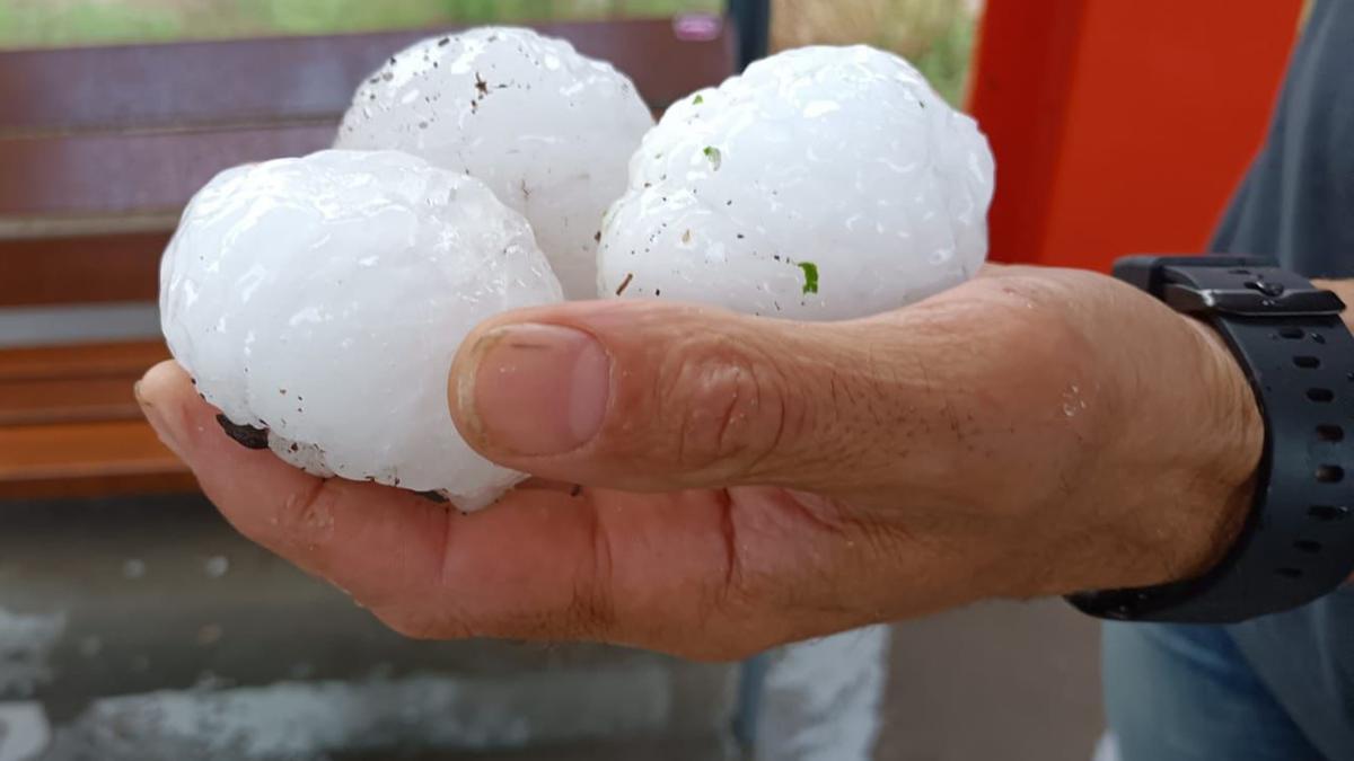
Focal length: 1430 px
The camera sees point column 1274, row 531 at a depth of 24.6 cm.
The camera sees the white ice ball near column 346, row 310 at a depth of 23.3 cm.
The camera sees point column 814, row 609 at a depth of 25.8 cm.
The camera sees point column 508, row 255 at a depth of 24.6 cm.
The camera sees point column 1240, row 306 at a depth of 26.1 cm.
